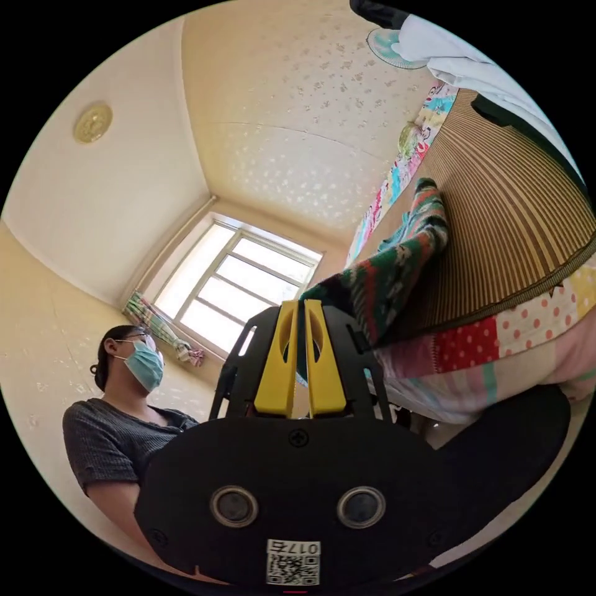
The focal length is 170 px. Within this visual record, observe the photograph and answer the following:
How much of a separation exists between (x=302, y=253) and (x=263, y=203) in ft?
3.24

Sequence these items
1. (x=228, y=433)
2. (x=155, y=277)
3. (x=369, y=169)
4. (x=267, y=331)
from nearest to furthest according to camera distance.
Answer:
(x=228, y=433) < (x=267, y=331) < (x=369, y=169) < (x=155, y=277)

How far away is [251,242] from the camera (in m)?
2.75

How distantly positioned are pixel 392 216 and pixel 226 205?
2860 millimetres

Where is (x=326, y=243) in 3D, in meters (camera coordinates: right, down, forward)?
(0.393, -0.900, 2.452)

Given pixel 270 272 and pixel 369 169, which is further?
pixel 270 272

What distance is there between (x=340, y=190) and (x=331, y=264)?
96.0 cm

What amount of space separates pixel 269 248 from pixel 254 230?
1.306 ft

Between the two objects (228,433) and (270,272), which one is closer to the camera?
(228,433)

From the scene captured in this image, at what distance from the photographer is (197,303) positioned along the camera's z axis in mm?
2235

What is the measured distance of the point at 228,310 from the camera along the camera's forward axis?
7.436 ft

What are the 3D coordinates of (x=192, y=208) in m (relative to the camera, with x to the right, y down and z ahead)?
(-1.873, -1.679, 2.476)

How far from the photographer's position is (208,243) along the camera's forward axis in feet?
8.82

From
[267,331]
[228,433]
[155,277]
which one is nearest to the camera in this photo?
[228,433]

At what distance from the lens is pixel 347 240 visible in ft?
7.78

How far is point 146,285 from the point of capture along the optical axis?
1911 millimetres

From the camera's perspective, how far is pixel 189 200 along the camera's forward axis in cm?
231.8

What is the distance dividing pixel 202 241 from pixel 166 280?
917 mm

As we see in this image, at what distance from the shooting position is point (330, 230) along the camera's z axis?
236.1cm

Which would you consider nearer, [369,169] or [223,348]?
[369,169]

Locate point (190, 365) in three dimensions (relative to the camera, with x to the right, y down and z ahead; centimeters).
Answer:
(-129.0, 72.7, 178.1)

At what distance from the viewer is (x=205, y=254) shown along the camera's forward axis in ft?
8.52

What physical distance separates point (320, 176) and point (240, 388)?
2.17m
